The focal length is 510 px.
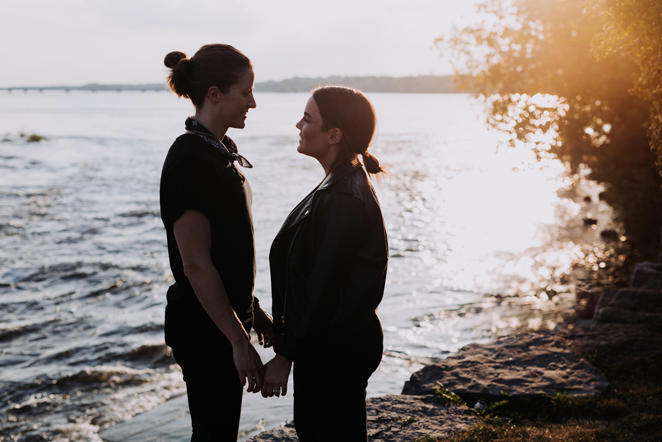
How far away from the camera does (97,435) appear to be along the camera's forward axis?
17.8 feet

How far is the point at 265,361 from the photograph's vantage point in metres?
7.01

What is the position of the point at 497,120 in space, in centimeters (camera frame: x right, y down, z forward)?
(392, -236, 1200)

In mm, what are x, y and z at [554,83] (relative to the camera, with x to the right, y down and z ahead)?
(5091, -3133, 11641)

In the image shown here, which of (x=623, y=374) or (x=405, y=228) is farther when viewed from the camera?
(x=405, y=228)

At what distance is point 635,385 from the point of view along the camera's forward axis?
16.0 feet

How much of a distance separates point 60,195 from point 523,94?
54.4ft

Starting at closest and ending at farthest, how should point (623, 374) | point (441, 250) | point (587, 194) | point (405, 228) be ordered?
point (623, 374)
point (441, 250)
point (405, 228)
point (587, 194)

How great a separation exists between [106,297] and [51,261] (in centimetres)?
289

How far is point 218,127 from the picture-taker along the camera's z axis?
2.62m

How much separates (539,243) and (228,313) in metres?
13.1

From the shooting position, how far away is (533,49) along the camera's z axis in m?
12.2

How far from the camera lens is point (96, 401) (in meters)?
6.14

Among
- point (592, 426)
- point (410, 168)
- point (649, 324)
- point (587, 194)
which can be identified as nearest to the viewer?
point (592, 426)

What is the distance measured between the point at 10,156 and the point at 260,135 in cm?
1962

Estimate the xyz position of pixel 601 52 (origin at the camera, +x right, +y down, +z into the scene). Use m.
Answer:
(2.90, -1.80, 5.48)

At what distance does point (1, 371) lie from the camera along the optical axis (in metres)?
6.86

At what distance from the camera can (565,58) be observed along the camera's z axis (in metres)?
11.4

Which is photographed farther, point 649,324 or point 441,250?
point 441,250

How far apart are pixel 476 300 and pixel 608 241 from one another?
6353 mm

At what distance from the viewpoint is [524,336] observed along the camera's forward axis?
19.4ft

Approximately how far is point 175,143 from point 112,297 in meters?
8.17

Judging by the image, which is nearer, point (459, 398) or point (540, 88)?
point (459, 398)
